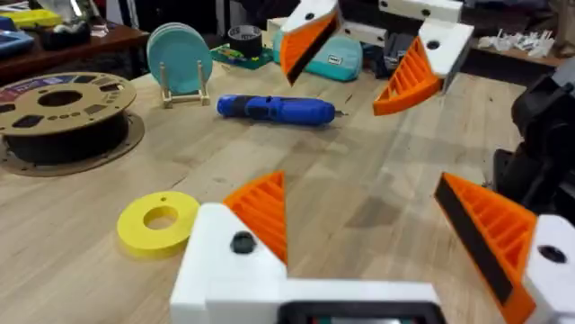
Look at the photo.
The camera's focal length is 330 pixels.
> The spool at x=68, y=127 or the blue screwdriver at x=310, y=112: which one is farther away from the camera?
the blue screwdriver
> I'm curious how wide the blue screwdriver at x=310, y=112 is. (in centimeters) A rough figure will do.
4 cm
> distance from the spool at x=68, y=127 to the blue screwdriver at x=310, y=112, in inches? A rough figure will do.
14 in
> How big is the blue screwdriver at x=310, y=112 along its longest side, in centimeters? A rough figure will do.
24 cm
